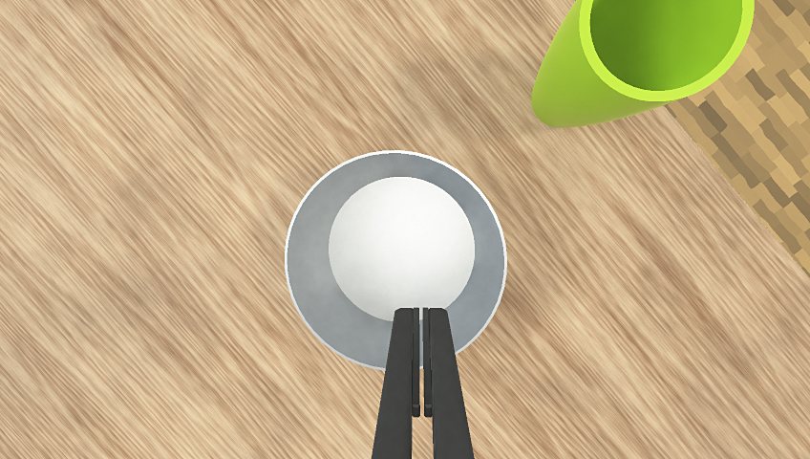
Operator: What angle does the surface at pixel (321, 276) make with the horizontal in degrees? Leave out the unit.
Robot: 73
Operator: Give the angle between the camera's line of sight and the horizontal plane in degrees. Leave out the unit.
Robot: 83
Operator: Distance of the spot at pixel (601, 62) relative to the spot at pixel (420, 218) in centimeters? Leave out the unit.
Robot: 16.0
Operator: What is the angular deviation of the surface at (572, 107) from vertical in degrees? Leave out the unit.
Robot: 5
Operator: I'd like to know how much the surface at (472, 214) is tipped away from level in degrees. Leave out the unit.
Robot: 70
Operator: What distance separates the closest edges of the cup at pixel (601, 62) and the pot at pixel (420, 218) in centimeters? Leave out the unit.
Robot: 7.1
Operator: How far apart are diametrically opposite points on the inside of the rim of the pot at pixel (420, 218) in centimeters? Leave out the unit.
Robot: 14.8
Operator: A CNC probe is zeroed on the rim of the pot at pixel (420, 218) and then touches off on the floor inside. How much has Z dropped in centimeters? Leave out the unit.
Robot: 5.9
